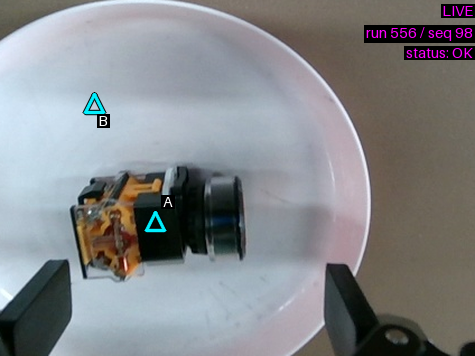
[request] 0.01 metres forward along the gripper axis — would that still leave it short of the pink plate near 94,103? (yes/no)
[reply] Yes.
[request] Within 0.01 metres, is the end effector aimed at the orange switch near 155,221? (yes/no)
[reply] No.
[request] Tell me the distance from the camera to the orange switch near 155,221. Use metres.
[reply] 0.168 metres.
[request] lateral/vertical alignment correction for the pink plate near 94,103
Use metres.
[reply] Left: 0.045 metres, up: 0.063 metres.
